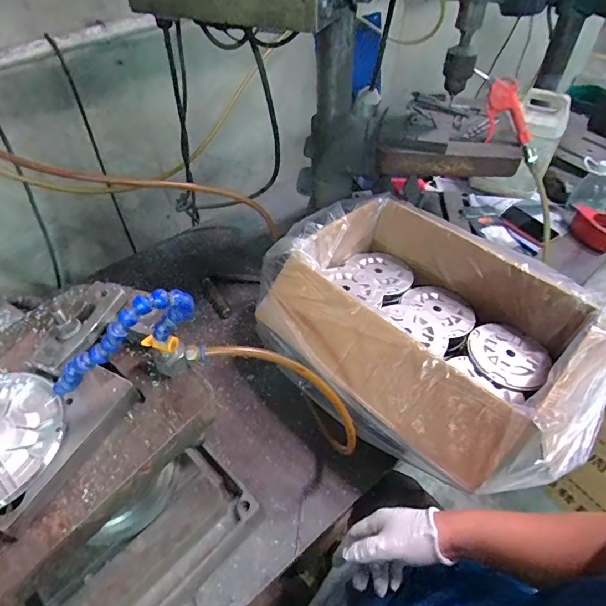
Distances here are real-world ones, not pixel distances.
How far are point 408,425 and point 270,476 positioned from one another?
0.259 meters

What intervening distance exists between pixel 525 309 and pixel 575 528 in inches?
15.05

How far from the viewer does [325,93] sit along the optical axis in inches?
31.30

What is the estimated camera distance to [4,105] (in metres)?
0.811

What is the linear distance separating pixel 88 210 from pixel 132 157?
0.182m

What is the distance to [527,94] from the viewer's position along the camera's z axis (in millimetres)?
1000

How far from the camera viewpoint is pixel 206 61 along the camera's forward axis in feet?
3.380

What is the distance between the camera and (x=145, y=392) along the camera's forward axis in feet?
1.453

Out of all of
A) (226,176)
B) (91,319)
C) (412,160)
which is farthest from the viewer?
(226,176)

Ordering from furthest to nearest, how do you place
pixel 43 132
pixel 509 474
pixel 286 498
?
pixel 43 132 → pixel 286 498 → pixel 509 474

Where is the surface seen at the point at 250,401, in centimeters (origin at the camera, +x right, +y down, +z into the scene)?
(-9.7, 18.3, 78.6)

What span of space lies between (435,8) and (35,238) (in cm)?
112.2

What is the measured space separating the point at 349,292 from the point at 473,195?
534 mm

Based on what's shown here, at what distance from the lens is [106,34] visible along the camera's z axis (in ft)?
2.842

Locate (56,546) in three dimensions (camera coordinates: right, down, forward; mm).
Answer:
(-204, 202, 351)

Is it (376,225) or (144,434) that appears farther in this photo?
(376,225)

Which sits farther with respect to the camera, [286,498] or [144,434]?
[286,498]

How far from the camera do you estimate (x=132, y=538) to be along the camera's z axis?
0.566 m

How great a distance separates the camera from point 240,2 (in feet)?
1.852

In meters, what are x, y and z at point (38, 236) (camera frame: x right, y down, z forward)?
(-0.656, -0.164, 1.050)

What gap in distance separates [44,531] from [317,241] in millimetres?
561

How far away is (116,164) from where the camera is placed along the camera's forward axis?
1.040 m

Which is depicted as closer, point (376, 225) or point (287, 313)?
point (287, 313)
